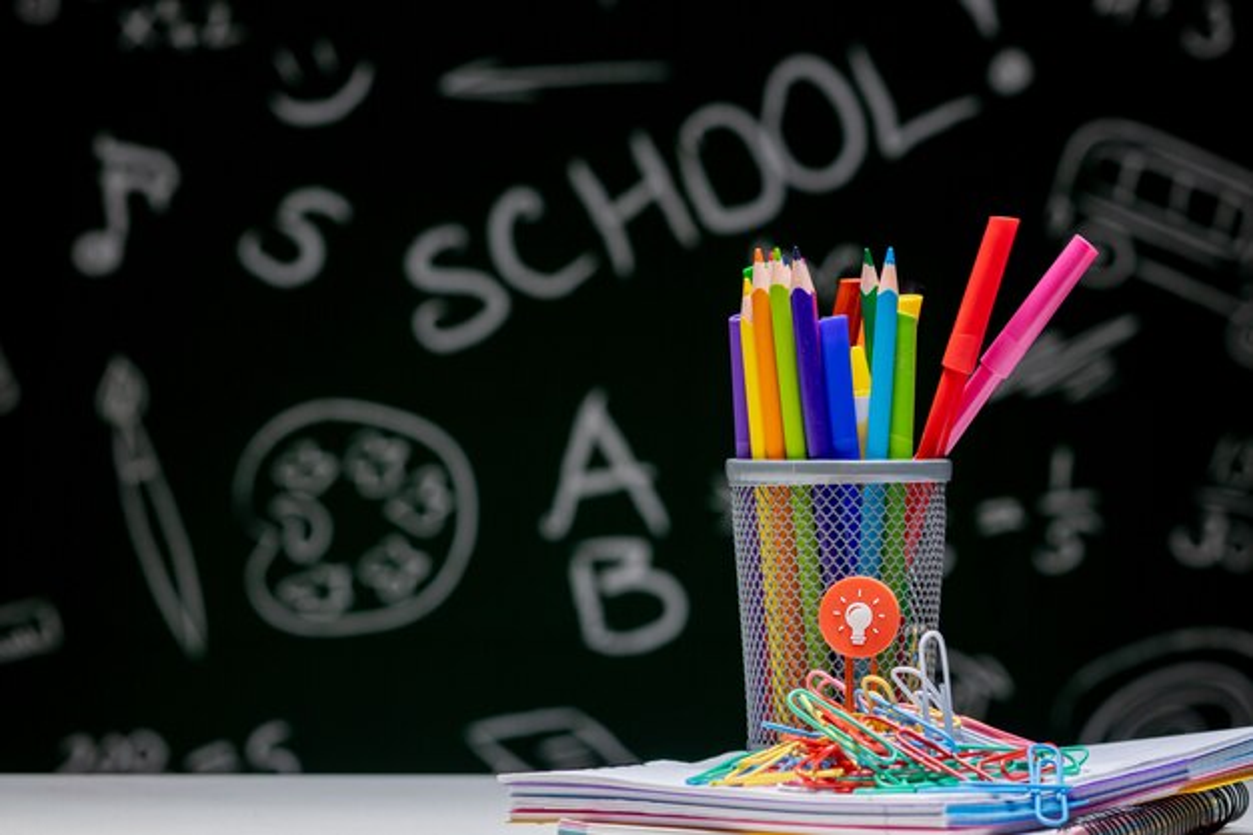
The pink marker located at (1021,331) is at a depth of 982 mm.
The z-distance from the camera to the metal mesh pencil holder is 959 mm.
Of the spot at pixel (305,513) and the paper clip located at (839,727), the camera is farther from the spot at pixel (305,513).
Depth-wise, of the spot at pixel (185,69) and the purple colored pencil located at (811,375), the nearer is the purple colored pencil located at (811,375).
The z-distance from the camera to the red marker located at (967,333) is 977 mm.
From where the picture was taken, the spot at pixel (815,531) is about 959 mm away.
